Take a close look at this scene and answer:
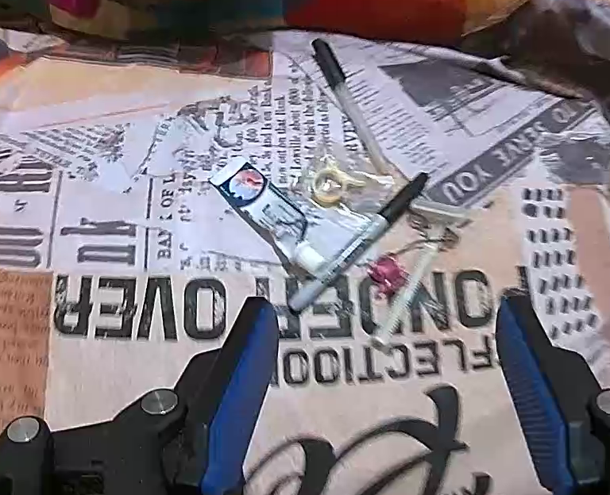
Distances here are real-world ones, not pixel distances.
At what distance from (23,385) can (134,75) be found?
0.815 ft

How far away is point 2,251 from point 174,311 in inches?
5.55

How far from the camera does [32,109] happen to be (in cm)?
34.7

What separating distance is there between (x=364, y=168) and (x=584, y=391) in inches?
10.98

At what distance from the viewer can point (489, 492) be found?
0.27 metres

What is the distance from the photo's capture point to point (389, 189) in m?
0.34

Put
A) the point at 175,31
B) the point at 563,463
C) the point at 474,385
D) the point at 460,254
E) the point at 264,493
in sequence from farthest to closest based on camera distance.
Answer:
the point at 175,31 → the point at 460,254 → the point at 474,385 → the point at 264,493 → the point at 563,463

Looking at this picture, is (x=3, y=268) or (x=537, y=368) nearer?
(x=537, y=368)

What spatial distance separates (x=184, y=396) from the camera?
0.09m

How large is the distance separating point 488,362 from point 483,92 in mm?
223

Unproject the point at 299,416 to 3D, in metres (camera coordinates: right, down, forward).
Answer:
(-0.006, 0.103, 0.285)

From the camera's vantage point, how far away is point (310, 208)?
330 millimetres

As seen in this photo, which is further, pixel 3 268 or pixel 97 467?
pixel 3 268

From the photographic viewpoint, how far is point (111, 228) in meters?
0.32

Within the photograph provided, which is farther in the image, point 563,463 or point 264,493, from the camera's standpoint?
point 264,493

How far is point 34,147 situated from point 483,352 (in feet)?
1.18

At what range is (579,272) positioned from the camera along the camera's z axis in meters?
0.32

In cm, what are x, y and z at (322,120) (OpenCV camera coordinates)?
(1.2, -9.4, 35.4)

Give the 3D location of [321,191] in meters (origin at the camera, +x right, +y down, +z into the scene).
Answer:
(0.011, -0.038, 0.334)

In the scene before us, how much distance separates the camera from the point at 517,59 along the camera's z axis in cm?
42.4

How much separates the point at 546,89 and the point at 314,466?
372 millimetres

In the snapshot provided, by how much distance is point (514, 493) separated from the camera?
0.27 meters

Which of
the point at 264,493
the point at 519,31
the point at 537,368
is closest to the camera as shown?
the point at 537,368
